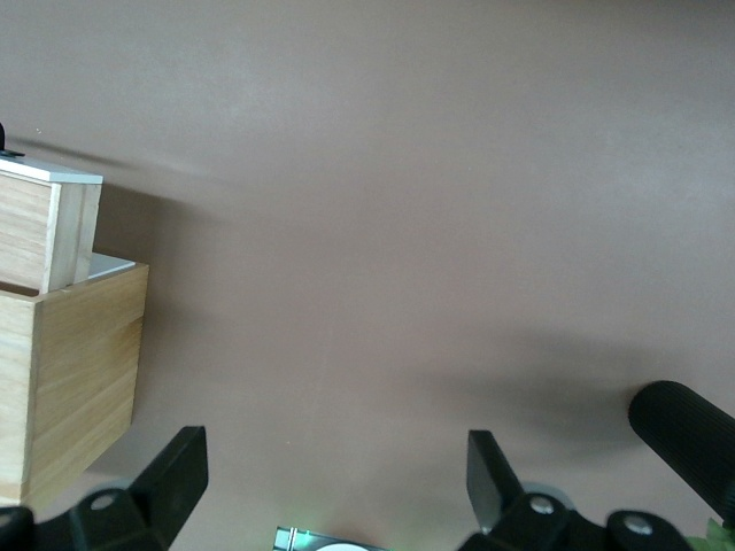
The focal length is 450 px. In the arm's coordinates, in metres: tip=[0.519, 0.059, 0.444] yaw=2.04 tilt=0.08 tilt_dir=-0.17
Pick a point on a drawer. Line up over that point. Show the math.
Drawer: pixel (46, 224)
Spot straight below the gripper: (373, 264)
Error right in the picture ≈ -0.310 m
Error up in the picture ≈ 0.067 m
Picture right, in the arm's axes = (cos(yaw), sin(yaw)) = (cos(2.04), sin(2.04)) = (-0.452, 0.892)
Picture up, in the arm's axes = (-sin(yaw), cos(yaw)) = (-0.892, -0.452)
Move = error right × picture right + error up × picture up = -0.310 × (-0.452, 0.892) + 0.067 × (-0.892, -0.452) = (0.080, -0.307) m
Goal = tip + move = (0.519, 0.059) + (0.080, -0.307) = (0.599, -0.248) m
Length of the move = √(0.080² + (-0.307)²) = 0.317 m
Lined up to begin with (within 0.02 m)? 0.317 ≥ 0.02, so no
